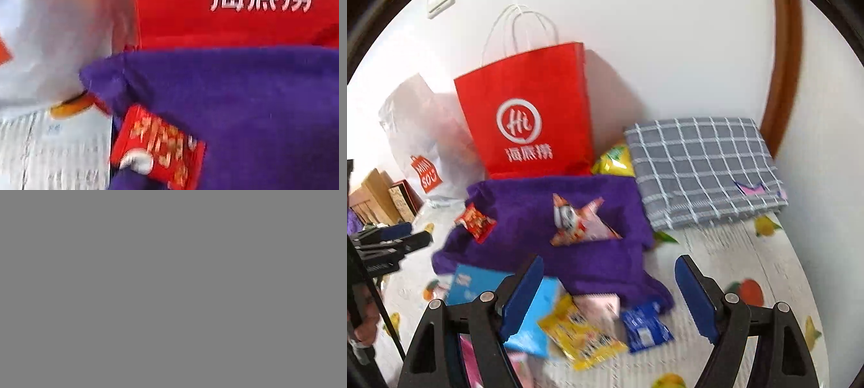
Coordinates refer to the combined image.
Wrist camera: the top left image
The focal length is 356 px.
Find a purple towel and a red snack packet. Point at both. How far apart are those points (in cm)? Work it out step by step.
Purple towel: at (278, 99), depth ≈ 33.6 cm
Red snack packet: at (157, 151), depth ≈ 24.8 cm
Gap in the image plane ≈ 11.3 cm
Depth gap = 33.6 − 24.8 = 8.8 cm
Total distance = √(gap in the image plane² + depth gap²) = √(11.3² + 8.8²) = 14.3 cm
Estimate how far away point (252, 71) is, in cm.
34.1
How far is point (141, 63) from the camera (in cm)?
31.4
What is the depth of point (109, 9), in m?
0.317
